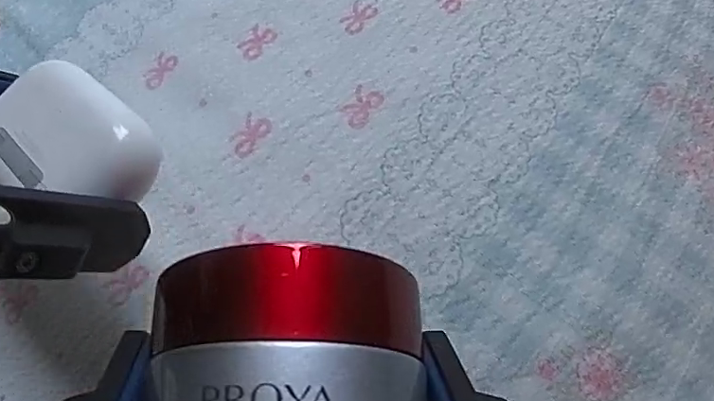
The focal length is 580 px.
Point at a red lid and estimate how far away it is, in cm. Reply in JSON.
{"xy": [244, 293], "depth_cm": 9.0}
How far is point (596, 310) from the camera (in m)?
0.142
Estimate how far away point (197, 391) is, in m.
0.086
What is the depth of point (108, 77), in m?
0.211
